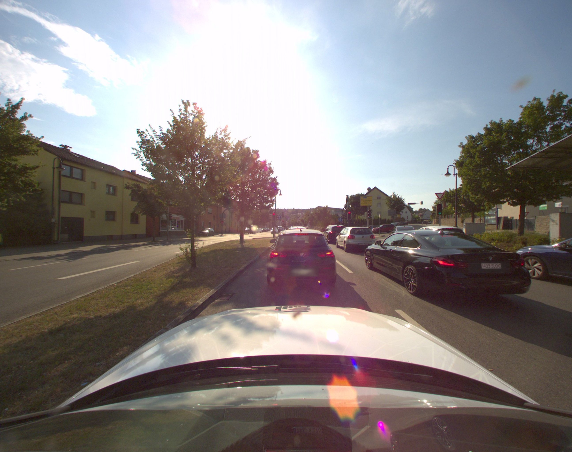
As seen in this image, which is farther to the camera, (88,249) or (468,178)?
(88,249)

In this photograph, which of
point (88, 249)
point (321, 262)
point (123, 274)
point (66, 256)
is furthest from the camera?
point (88, 249)

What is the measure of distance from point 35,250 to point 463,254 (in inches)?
881

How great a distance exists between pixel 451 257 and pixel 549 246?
4.09 metres

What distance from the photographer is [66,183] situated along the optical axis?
1814 cm

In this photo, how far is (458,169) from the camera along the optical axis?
50.8 feet

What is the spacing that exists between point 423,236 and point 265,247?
34.9ft

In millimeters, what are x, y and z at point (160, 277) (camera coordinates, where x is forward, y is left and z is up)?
(5968, 3608, -1455)

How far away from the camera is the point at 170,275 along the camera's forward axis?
6.16 metres

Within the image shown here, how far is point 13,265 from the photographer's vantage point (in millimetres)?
9296

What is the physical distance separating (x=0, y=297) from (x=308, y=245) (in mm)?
7056

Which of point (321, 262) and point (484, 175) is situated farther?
point (484, 175)

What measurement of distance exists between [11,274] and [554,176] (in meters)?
24.4

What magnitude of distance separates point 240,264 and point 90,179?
21964 millimetres

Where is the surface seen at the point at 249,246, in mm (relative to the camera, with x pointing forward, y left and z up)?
(15540, 2969, -1547)

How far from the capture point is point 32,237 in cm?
1668

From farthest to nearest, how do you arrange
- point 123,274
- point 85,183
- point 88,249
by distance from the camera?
point 85,183, point 88,249, point 123,274

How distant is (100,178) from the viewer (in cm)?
2141

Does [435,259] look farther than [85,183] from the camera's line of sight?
No

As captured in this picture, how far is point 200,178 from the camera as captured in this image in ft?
20.9

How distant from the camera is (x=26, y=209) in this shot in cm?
1621

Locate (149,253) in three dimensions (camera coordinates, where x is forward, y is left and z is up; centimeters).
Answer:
(1267, 832, -170)

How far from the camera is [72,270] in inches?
313
